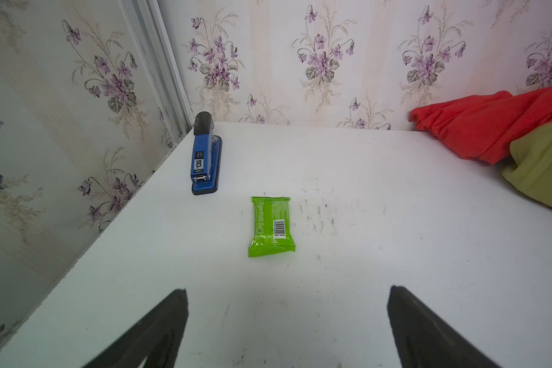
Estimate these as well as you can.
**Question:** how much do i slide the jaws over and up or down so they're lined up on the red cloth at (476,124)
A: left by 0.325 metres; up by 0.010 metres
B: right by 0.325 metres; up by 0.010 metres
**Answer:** B: right by 0.325 metres; up by 0.010 metres

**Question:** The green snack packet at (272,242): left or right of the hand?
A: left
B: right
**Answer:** A: left

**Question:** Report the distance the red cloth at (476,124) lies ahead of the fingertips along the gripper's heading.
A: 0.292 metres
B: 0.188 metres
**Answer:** A: 0.292 metres

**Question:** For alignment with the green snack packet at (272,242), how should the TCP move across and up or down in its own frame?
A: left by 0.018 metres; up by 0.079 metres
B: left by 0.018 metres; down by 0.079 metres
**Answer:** B: left by 0.018 metres; down by 0.079 metres

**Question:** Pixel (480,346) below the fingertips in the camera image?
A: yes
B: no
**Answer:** A: yes

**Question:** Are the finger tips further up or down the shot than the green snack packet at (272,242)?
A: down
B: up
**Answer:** A: down

